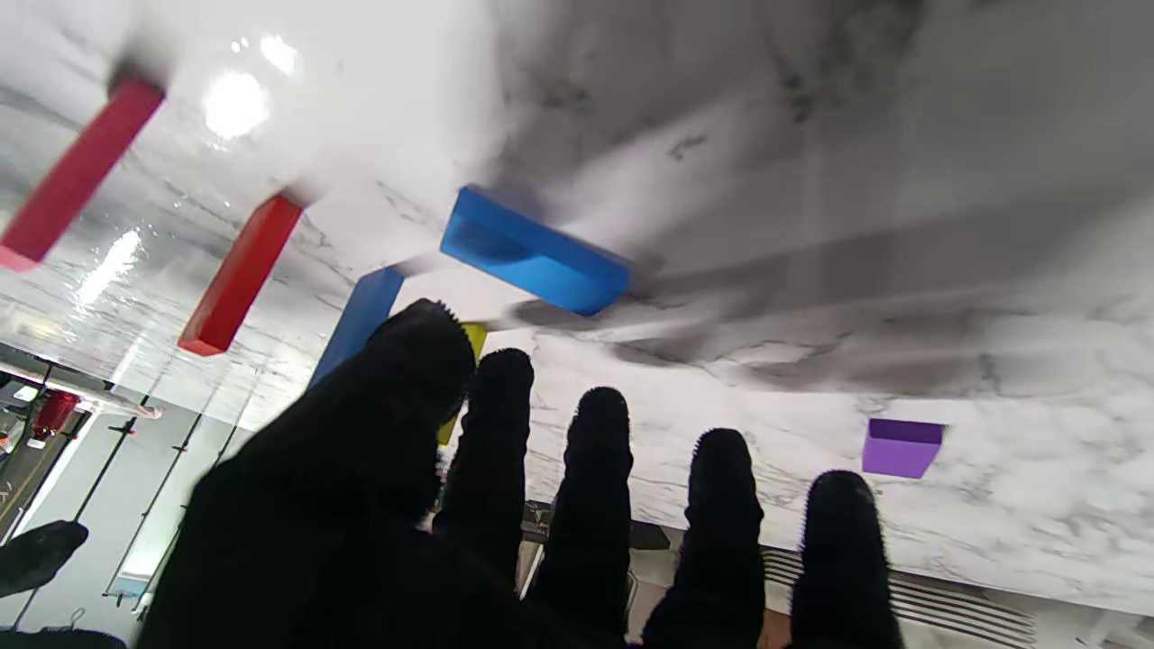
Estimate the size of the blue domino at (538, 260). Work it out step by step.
Real size ≈ 4.3 cm
Edges: (451, 217), (614, 299)
Size in pixels = √((614 − 451)² + (299 − 217)²) = 182 px
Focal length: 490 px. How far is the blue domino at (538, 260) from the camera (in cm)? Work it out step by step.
Distance from the camera = focal length × real size / size in pixels = 490 × 4.3 / 182 = 11.6 cm
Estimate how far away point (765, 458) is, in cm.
23.3
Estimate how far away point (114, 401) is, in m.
1.306
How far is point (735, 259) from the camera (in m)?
0.106
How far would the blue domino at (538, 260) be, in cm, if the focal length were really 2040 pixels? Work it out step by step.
Distance from the camera = focal length × real size / size in pixels = 2040 × 4.3 / 182 = 48.2 cm
